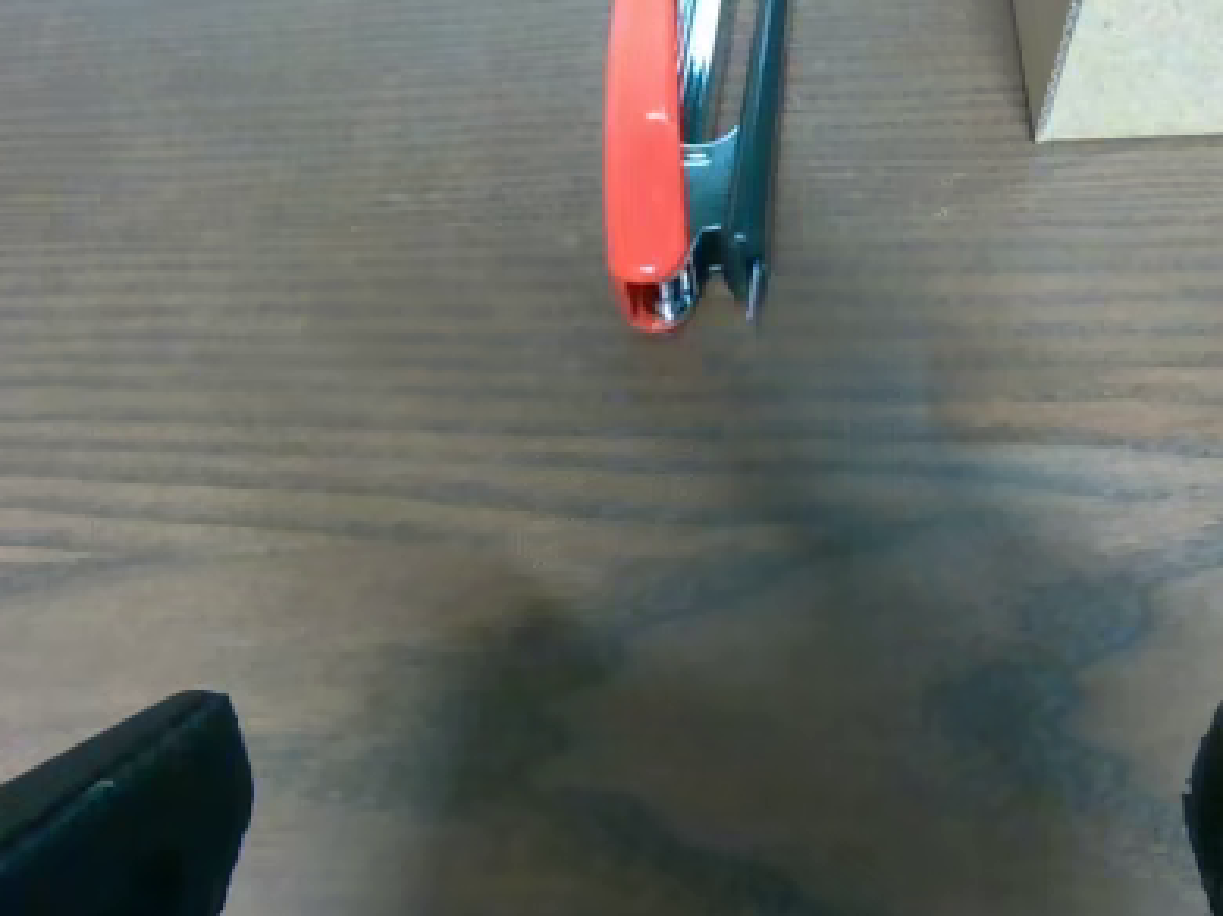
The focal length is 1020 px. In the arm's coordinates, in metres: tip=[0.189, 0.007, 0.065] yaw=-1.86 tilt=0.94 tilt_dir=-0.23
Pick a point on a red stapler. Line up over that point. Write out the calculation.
Red stapler: pixel (685, 174)
Going straight down, the gripper lands at: (742, 821)
Error right in the picture ≈ -0.010 m
Error up in the picture ≈ 0.116 m
Picture right, in the arm's axes = (cos(yaw), sin(yaw)) = (cos(-1.86), sin(-1.86)) = (-0.285, -0.958)
Picture up, in the arm's axes = (-sin(yaw), cos(yaw)) = (0.958, -0.285)
Move = error right · picture right + error up · picture up = -0.010 · (-0.285, -0.958) + 0.116 · (0.958, -0.285) = (0.114, -0.023) m
New position = tip + move = (0.189, 0.007) + (0.114, -0.023) = (0.303, -0.016) m
Distance to move = √(0.114² + (-0.023)²) = 0.116 m
Lined up already (within 0.02 m)? 0.116 ≥ 0.02, so no
